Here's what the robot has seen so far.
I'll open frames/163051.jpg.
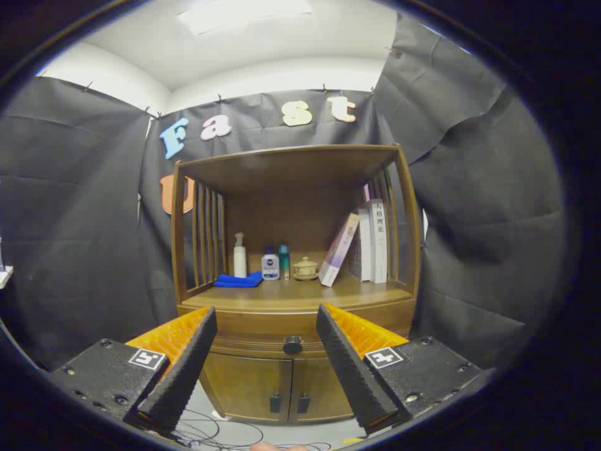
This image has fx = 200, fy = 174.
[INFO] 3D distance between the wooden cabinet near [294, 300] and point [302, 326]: 0.08 m.
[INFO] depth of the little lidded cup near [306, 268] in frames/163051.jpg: 0.65 m.
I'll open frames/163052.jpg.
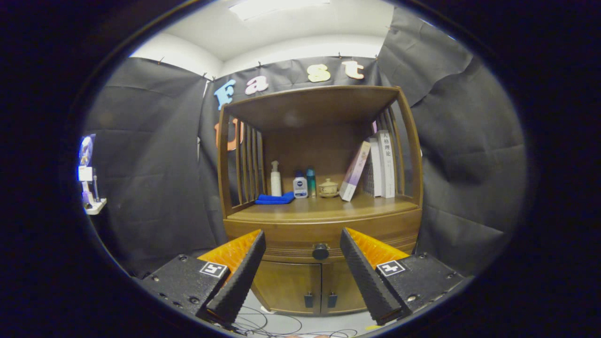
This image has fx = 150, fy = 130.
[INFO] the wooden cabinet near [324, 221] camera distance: 0.34 m.
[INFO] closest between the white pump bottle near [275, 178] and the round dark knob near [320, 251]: The round dark knob.
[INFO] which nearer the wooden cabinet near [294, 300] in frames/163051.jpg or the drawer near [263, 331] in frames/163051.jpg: The drawer.
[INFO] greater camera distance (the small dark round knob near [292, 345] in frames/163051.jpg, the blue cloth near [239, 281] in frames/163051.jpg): The blue cloth.
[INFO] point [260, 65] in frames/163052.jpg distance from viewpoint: 1.16 m.
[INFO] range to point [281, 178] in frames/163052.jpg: 0.72 m.
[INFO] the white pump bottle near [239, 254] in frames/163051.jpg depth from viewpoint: 0.69 m.
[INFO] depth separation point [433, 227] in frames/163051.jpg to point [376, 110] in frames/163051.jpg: 0.24 m.
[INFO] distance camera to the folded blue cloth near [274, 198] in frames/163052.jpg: 0.56 m.
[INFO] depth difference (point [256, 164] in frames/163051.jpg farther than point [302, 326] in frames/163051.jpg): 0.13 m.
